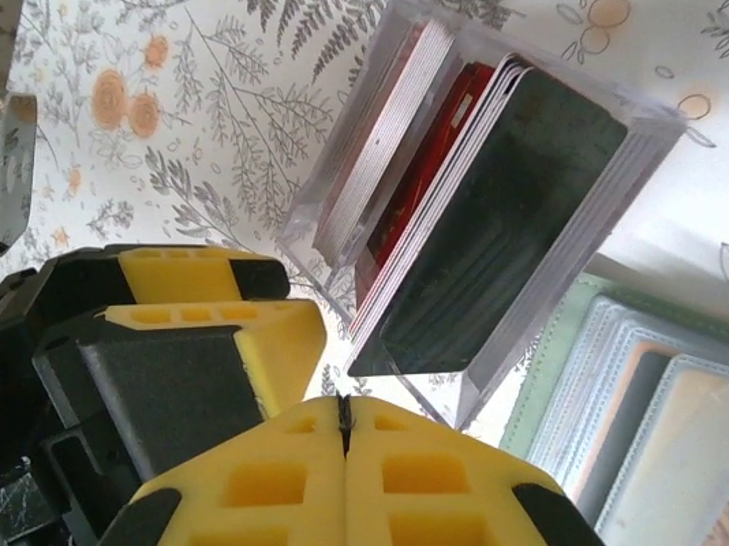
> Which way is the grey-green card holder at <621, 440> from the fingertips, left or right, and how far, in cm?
8.3 cm right
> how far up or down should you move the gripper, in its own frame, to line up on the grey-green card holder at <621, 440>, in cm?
5.3 cm down
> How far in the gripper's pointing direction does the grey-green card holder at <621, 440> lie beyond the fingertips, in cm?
4.3 cm
